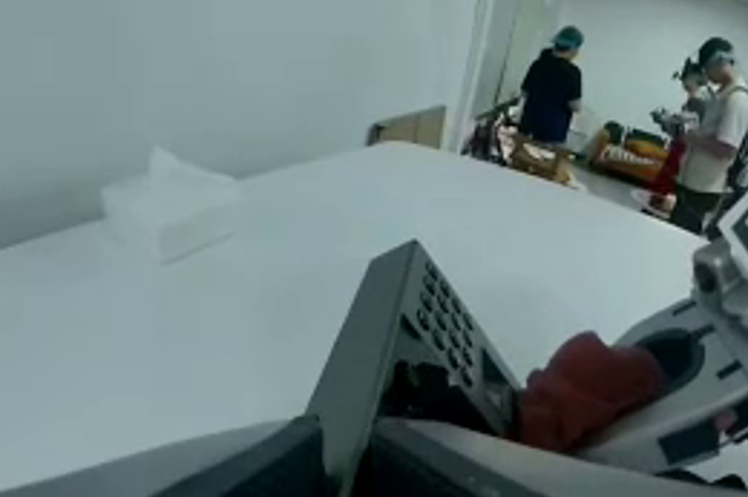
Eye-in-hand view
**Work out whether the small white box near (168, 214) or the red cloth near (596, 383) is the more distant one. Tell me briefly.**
That would be the small white box.

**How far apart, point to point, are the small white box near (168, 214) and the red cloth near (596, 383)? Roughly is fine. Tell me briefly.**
It's about 329mm.

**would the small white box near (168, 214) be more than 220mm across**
No.

